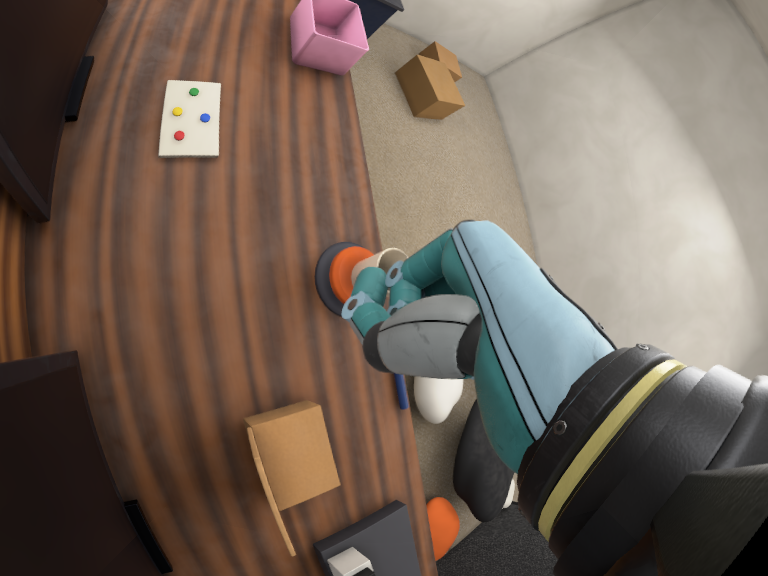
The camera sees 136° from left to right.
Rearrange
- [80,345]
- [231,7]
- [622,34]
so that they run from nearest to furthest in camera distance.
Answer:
[80,345], [231,7], [622,34]

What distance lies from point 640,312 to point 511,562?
6.420 feet

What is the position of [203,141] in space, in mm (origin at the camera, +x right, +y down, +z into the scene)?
(-257, -209, 380)

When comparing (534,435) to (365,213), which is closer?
(534,435)

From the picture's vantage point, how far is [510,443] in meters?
0.071

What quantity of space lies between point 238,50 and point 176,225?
346mm

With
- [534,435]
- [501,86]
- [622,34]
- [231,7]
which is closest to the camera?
[534,435]

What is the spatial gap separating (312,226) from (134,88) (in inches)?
14.63

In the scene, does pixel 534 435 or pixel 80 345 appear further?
pixel 80 345

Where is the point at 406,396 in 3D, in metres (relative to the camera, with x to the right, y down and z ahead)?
(0.039, 0.188, 0.539)

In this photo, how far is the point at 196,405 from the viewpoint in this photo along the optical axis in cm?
34.6

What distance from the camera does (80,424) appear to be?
0.669 feet

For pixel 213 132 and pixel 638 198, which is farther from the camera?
pixel 638 198

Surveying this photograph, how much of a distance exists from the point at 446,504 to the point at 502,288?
178.2 cm

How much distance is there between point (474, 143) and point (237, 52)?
7.118ft

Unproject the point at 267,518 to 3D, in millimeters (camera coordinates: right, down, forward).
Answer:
(-170, 336, 368)

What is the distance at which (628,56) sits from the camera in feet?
5.151

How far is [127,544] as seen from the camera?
7.41 inches

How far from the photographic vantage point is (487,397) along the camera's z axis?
8.1 centimetres

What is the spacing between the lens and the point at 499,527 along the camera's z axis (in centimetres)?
166.7

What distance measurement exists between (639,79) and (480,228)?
2881 mm

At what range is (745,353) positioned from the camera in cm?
122.1

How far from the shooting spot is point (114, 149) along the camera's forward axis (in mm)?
303
